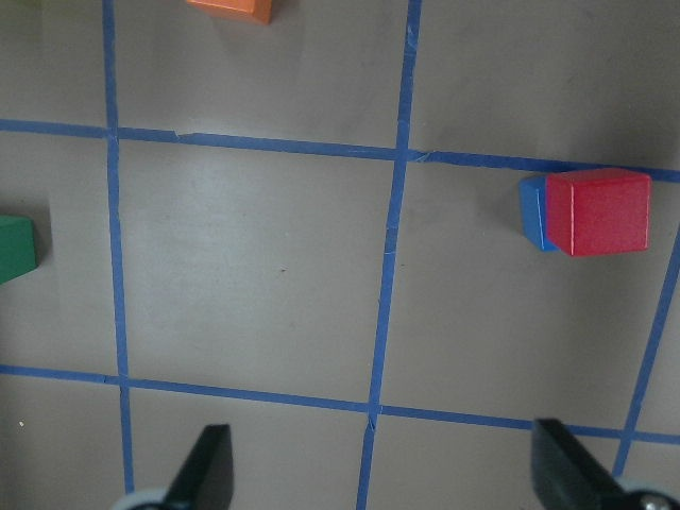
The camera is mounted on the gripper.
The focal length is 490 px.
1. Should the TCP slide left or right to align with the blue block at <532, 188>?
right
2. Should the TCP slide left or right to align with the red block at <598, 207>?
right
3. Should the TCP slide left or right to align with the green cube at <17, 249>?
left
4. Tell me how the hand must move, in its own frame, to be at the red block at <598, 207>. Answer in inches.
5.9 in to the right, 2.8 in up, 6.3 in forward
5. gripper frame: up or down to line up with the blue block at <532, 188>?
up
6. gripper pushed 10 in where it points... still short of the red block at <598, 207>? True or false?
false
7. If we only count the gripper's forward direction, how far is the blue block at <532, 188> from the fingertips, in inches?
8.6 in
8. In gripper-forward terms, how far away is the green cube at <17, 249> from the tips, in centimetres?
27.4 cm
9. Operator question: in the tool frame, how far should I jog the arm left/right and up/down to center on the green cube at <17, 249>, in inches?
11.7 in to the left, 1.3 in up
